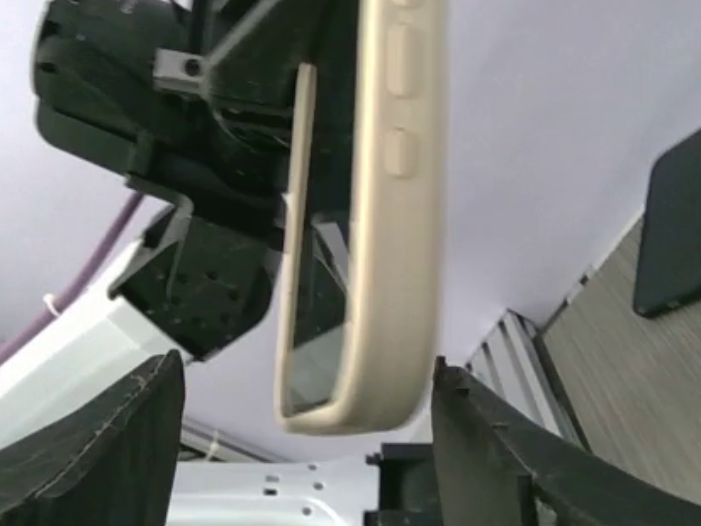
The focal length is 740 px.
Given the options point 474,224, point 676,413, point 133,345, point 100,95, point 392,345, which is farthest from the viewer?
point 474,224

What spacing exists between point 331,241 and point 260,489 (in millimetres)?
333

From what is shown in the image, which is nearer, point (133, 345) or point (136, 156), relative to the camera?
point (136, 156)

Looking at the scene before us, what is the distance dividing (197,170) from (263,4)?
0.492 feet

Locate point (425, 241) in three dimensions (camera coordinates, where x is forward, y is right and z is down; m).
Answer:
(0.116, 0.012, -0.003)

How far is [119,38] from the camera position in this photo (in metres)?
0.287

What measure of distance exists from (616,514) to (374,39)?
82mm

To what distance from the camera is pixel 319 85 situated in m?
0.176

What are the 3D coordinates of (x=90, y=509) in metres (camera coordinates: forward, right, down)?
(0.088, -0.032, 0.031)

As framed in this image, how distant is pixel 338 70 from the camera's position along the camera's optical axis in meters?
0.173

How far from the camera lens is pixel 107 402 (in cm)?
11.3

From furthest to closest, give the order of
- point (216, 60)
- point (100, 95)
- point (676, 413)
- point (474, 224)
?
1. point (474, 224)
2. point (676, 413)
3. point (100, 95)
4. point (216, 60)

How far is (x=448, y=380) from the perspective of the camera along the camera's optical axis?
13.1 cm

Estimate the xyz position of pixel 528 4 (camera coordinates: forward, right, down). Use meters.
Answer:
(0.616, 0.145, -0.212)

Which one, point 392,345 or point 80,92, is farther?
point 80,92

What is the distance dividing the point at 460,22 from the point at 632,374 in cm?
31.4

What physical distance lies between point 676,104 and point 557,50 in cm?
11.8

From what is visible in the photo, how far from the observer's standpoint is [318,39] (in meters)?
0.173

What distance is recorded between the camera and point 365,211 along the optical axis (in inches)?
4.58

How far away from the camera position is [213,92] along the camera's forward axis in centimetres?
19.6

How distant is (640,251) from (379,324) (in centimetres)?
50.2

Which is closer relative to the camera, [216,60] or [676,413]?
[216,60]

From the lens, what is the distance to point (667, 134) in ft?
2.187
